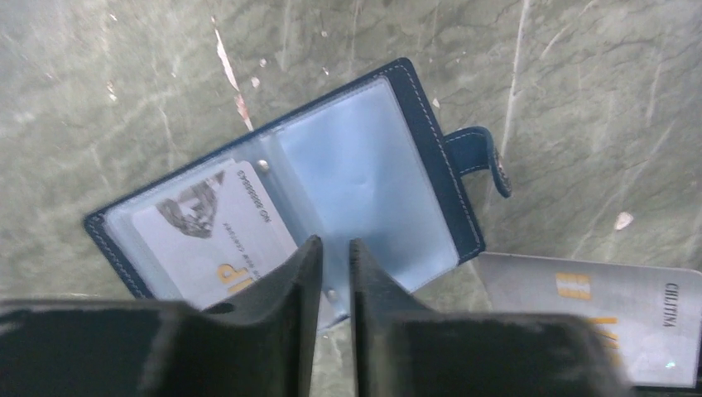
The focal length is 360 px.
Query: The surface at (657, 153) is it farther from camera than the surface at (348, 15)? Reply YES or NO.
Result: YES
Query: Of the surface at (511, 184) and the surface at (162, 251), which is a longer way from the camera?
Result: The surface at (511, 184)
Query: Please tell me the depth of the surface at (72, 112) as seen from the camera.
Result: 5.8 inches
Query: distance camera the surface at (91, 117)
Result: 5.9 inches
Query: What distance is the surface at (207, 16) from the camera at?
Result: 5.7 inches
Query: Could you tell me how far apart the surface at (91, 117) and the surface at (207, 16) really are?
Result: 2.5 inches
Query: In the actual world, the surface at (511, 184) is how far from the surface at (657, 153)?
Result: 3.2 inches
